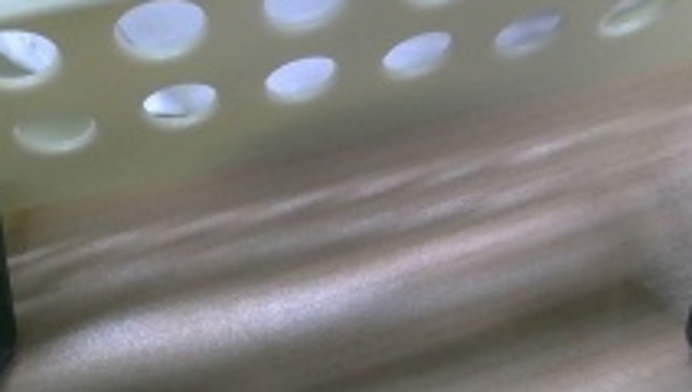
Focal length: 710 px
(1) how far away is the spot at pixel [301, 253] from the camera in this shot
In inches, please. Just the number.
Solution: 4.1
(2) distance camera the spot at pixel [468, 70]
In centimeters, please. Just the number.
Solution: 10.2
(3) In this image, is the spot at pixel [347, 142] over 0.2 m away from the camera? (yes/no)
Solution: no
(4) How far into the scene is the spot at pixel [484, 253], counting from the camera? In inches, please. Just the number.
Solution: 4.2
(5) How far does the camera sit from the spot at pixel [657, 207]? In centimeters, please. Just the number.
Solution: 11.2
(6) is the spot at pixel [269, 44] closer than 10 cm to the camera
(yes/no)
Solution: yes
